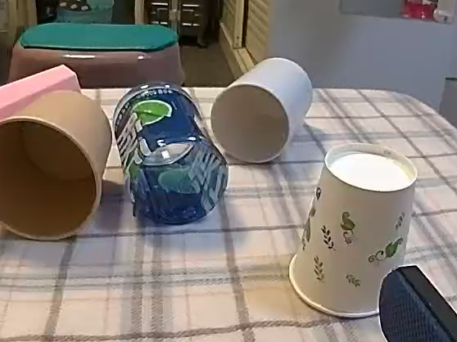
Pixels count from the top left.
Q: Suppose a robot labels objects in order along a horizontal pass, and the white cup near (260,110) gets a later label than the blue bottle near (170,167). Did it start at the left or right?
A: left
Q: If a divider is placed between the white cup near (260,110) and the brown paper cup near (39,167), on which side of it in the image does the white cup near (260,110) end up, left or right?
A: right
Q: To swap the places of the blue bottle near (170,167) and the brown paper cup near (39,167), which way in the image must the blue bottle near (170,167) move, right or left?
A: left
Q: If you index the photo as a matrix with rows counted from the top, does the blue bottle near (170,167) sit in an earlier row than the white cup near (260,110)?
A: no
